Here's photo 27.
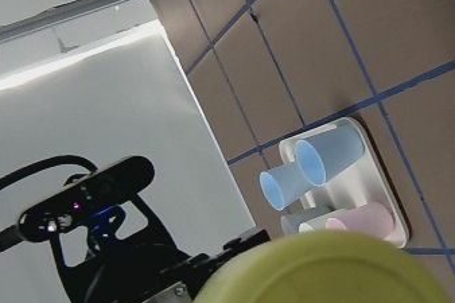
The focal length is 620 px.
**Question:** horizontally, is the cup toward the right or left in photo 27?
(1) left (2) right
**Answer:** (2) right

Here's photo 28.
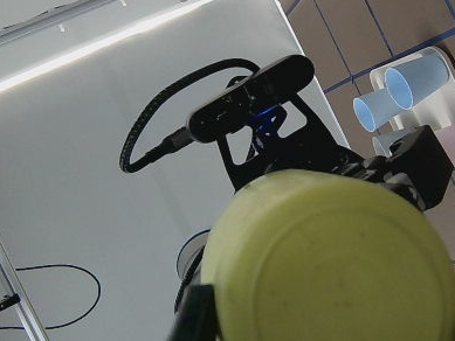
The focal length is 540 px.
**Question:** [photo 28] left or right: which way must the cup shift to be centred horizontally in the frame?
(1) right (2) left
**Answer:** (2) left

